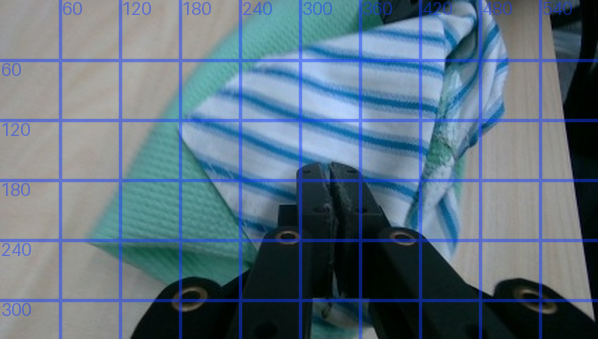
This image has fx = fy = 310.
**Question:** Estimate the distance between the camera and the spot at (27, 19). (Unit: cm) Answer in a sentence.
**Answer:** The camera sees the spot at (27, 19) at a depth of 16.5 cm.

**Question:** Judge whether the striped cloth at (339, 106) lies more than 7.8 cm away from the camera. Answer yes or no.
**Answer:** Yes.

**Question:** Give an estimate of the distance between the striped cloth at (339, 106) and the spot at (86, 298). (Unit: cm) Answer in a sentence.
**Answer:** The Euclidean distance from the striped cloth at (339, 106) to the spot at (86, 298) measures 12.0 cm.

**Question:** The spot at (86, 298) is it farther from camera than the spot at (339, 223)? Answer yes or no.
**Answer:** Yes.

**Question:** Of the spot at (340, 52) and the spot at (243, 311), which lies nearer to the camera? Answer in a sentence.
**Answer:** Between the spot at (340, 52) and the spot at (243, 311), the one that comes first in depth is the spot at (243, 311).

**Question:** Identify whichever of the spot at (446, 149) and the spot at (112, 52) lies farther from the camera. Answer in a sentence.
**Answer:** Comparing the spot at (446, 149) with the spot at (112, 52), the object at greater depth is the spot at (112, 52).

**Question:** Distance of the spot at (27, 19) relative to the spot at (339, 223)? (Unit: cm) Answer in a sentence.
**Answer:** The actual distance between the spot at (339, 223) and the spot at (27, 19) is close to 20.3 cm.

